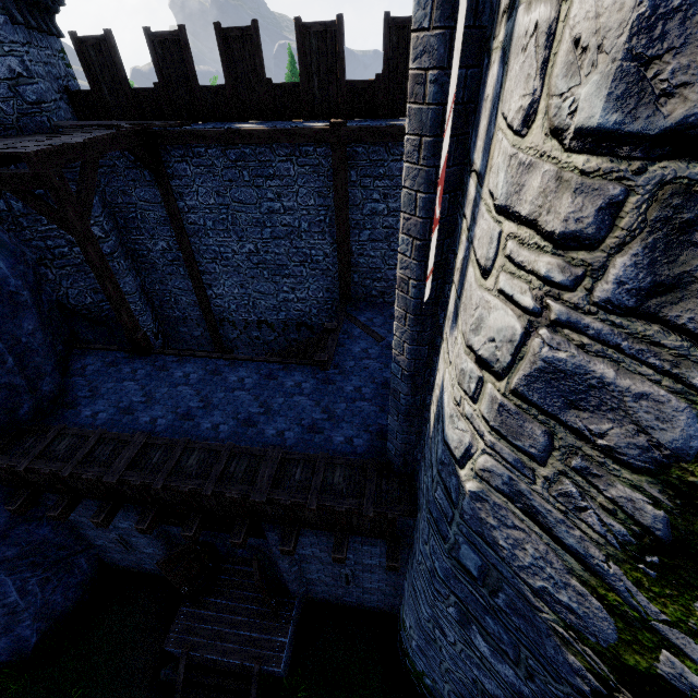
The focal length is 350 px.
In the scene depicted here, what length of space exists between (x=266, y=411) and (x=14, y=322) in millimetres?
5736

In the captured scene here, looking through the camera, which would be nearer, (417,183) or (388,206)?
(417,183)

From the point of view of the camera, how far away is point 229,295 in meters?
12.3

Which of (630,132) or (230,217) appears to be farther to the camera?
(230,217)

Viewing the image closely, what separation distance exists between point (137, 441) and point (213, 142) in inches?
300

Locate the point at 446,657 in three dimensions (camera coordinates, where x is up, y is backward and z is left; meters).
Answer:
(-5.03, -5.70, -1.59)

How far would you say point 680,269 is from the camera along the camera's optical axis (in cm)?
141

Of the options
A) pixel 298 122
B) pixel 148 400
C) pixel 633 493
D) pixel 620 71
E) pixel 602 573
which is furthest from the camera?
pixel 298 122

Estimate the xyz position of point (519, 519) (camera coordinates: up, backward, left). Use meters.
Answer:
(-1.39, -2.83, -1.39)

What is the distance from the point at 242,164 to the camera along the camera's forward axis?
31.1ft

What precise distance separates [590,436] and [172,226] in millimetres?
12015

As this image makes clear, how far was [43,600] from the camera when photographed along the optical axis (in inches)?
362

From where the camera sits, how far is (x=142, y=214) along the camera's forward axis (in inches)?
427

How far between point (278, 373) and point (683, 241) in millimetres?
8354

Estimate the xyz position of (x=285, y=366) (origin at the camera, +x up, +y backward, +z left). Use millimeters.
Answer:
(-476, -9227, 1687)

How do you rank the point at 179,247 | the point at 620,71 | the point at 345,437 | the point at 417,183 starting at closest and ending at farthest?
the point at 620,71, the point at 417,183, the point at 345,437, the point at 179,247

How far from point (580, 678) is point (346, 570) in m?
5.93

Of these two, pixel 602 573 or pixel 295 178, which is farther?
pixel 295 178

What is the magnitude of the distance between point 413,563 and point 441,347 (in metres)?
4.14

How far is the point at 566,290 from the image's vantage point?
5.91 feet

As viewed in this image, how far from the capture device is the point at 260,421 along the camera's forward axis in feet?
25.7

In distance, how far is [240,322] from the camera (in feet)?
42.7

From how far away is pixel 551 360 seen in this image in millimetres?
2031
